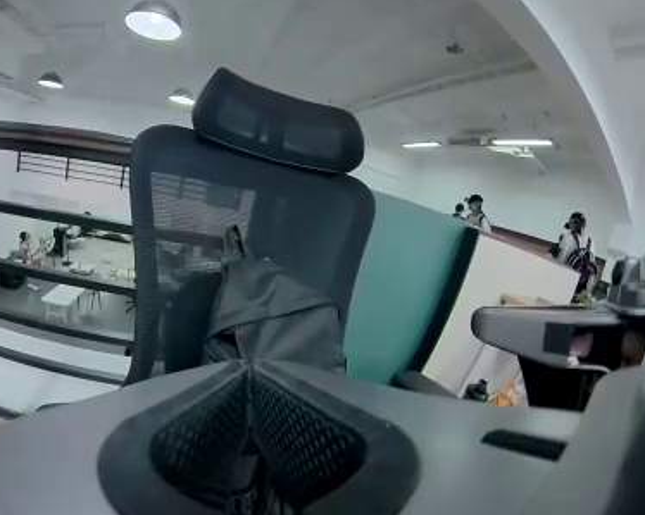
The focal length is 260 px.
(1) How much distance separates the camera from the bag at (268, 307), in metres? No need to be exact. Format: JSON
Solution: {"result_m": 0.3}
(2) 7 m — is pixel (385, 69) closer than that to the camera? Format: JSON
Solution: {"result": true}
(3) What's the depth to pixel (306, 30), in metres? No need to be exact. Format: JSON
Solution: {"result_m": 3.0}
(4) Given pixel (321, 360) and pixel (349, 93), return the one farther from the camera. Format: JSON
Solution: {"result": "pixel (349, 93)"}
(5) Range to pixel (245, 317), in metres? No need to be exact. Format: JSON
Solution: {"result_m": 0.3}
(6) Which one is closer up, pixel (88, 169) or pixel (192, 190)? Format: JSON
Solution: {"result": "pixel (192, 190)"}
